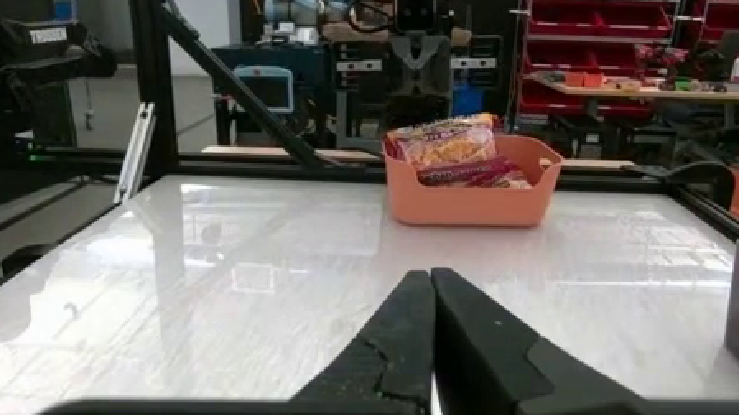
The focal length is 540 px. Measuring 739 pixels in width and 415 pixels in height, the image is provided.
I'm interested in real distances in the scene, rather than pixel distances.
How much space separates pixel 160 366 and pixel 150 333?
44 mm

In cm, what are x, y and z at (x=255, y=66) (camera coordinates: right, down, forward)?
(-59.3, -73.7, 278.3)

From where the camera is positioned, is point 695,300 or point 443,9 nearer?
point 695,300

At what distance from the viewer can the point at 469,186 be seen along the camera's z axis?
0.584m

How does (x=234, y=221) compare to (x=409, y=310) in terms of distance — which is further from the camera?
(x=234, y=221)

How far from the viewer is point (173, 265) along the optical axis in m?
0.501

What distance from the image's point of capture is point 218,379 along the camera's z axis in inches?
13.82

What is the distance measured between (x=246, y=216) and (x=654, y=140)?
9.602 feet

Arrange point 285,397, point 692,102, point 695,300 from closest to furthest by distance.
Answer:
1. point 285,397
2. point 695,300
3. point 692,102

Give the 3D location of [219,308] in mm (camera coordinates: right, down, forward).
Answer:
(-120, 81, 431)

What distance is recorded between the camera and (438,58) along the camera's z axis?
543mm

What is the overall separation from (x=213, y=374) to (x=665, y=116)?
11.203ft

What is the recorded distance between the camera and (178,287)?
0.461 m

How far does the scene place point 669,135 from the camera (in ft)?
9.785

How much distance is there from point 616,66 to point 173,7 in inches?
135.19

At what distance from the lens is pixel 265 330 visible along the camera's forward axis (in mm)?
406

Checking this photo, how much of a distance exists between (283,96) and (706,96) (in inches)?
86.97

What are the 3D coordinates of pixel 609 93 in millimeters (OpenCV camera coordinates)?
(1286, -613, 2825)

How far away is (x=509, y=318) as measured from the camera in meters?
0.080

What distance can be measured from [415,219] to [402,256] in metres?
0.079

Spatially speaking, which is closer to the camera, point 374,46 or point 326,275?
point 326,275

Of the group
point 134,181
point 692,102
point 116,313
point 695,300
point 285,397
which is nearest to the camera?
point 285,397

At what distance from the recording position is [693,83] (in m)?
2.995
